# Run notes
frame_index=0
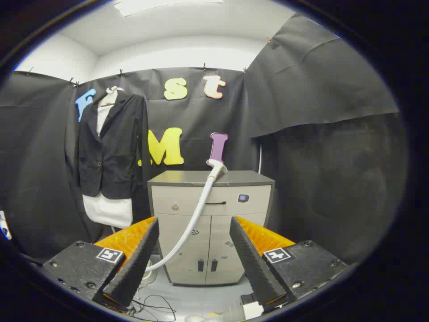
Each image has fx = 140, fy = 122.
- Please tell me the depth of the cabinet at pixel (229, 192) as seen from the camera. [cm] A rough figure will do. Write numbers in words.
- fifty-five centimetres
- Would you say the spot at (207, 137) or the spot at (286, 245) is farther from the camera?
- the spot at (207, 137)
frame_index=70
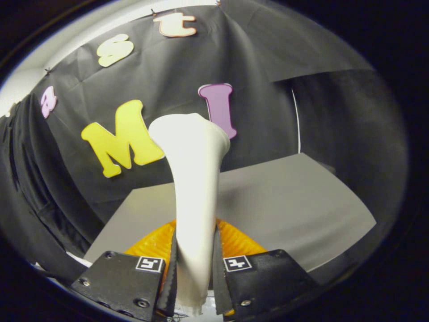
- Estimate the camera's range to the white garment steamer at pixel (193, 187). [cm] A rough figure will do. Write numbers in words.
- twelve centimetres
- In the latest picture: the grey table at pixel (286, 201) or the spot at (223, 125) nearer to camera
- the grey table at pixel (286, 201)
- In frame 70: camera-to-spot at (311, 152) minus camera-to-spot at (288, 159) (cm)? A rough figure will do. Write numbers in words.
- fifteen centimetres
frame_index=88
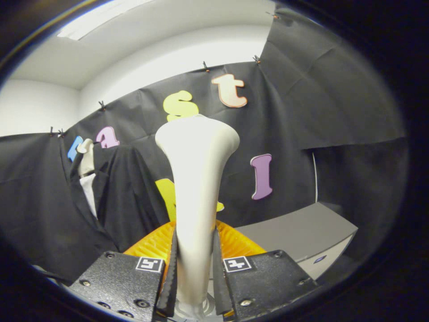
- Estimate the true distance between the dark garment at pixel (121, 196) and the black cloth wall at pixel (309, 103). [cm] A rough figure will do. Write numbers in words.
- eighty-four centimetres
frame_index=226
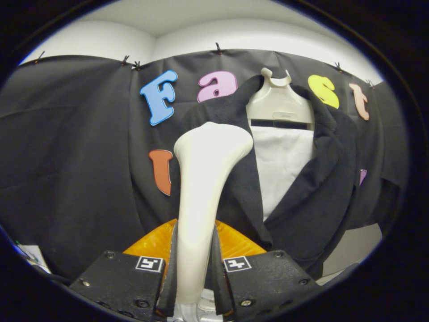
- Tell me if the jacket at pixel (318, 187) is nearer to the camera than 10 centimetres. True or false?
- false
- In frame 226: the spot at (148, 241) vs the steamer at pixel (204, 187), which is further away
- the steamer at pixel (204, 187)
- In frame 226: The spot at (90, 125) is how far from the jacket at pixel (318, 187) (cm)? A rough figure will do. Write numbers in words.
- ninety centimetres
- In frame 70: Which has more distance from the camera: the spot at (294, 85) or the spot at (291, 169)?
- the spot at (294, 85)
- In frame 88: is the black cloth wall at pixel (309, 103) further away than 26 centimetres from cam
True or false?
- true
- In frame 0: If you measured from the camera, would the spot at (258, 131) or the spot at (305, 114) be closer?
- the spot at (305, 114)
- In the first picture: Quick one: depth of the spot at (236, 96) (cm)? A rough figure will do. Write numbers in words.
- one hundred eight centimetres
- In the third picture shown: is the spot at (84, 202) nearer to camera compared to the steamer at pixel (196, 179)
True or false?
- false
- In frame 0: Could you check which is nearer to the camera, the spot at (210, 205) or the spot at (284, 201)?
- the spot at (210, 205)
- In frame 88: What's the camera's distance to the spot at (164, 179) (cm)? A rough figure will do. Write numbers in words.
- seventy-seven centimetres
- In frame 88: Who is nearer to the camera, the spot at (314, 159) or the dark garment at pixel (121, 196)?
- the dark garment at pixel (121, 196)
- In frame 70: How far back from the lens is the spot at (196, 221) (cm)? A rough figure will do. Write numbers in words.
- eleven centimetres
